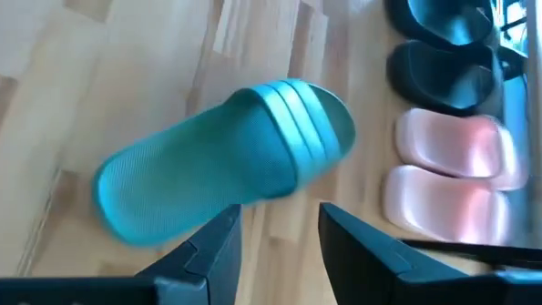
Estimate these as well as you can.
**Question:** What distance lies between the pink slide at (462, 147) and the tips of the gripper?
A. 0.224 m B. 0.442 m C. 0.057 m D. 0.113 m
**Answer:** B

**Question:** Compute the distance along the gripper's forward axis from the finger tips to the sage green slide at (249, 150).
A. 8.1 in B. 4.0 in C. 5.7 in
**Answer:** C

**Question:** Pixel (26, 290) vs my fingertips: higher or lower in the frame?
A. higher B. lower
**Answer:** B

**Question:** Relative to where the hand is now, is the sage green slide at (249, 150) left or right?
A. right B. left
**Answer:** B

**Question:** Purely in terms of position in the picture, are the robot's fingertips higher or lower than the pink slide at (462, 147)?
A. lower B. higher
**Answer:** A

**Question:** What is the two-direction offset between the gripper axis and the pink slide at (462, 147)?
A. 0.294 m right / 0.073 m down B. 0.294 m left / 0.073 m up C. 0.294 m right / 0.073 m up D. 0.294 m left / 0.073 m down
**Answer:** A

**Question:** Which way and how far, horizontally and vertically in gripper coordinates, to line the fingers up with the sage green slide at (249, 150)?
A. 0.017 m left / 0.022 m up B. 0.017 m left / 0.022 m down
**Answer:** B

